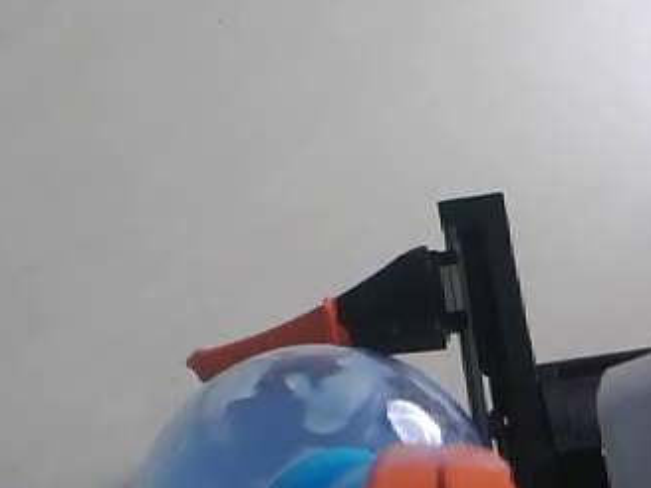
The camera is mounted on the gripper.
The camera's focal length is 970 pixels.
Input: depth from camera for the surface at (x=18, y=457)
Output: About 36.7 cm
Input: I want to know how far the surface at (x=274, y=102) is from the camera.
Output: About 44.7 cm
Input: How far into the scene is the surface at (x=562, y=302), counting from the camera?
Output: About 44.9 cm
Input: Range to the surface at (x=520, y=383)?
Output: About 26.6 cm
Input: Compute the depth of the surface at (x=384, y=183) in camera coordinates.
Output: About 44.7 cm
Input: For the surface at (x=38, y=409) and the surface at (x=610, y=34), whose distance to the camera is larger?
Output: The surface at (x=610, y=34)
